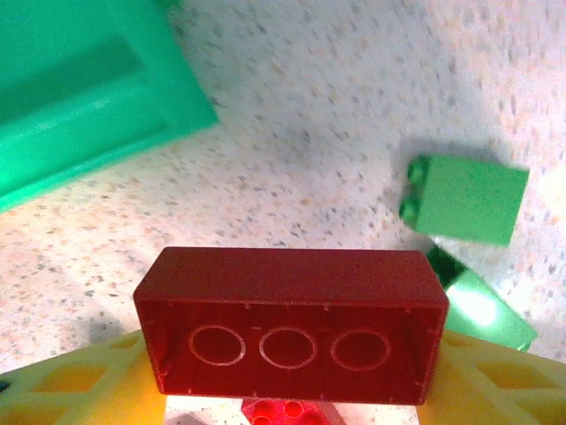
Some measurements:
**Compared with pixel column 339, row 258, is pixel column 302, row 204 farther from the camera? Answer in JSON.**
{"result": true}

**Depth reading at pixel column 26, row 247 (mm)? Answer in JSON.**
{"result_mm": 165}

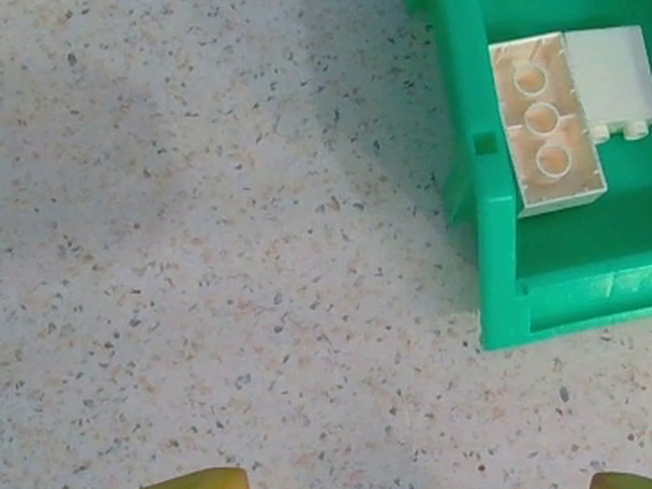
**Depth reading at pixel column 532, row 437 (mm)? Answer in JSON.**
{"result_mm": 249}

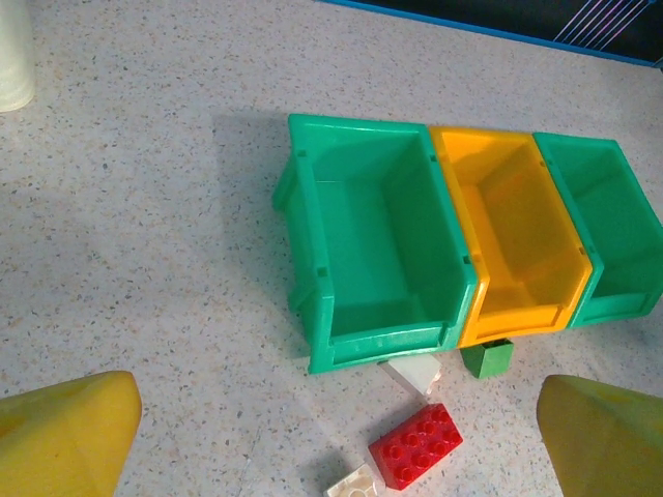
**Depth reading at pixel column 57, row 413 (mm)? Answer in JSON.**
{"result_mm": 69}

